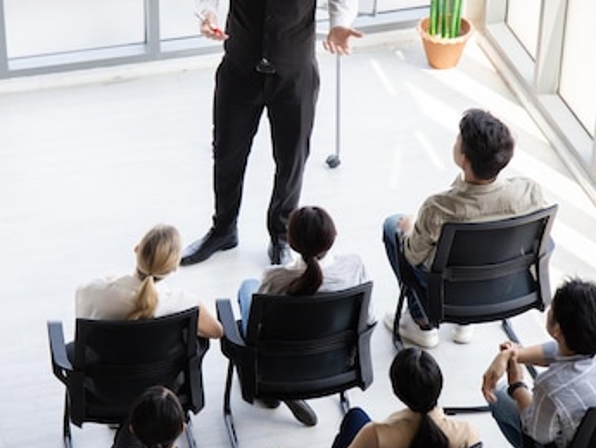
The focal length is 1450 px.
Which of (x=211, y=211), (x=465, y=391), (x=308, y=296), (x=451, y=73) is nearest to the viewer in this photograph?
(x=308, y=296)

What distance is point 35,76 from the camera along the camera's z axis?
27.7 ft

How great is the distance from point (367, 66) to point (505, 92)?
84 centimetres

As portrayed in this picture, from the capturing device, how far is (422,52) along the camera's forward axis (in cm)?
890

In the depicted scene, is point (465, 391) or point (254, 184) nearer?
point (465, 391)

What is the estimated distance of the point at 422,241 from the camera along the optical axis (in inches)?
226

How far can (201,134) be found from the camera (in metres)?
7.95

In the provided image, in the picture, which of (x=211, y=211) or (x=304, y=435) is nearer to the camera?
(x=304, y=435)

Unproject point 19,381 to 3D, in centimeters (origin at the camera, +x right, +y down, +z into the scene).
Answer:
(-117, 66, 602)

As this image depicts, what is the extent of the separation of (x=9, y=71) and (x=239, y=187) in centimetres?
228

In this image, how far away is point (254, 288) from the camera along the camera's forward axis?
222 inches

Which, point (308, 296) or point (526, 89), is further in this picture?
point (526, 89)

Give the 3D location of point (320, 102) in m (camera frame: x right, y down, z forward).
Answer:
(0.13, -0.69, 8.22)

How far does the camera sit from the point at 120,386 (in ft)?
16.8

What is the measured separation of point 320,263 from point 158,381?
75 centimetres

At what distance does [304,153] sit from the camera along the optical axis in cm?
666

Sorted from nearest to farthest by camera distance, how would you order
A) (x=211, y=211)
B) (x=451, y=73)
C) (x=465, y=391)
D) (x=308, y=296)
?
(x=308, y=296), (x=465, y=391), (x=211, y=211), (x=451, y=73)

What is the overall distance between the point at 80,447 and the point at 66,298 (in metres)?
1.07

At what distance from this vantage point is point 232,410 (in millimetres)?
5874

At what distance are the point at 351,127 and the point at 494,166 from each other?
8.08ft

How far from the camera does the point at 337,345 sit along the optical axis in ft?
17.4

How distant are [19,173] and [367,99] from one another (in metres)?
2.07

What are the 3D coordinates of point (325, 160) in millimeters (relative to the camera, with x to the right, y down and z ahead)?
(146, -339, 7700)
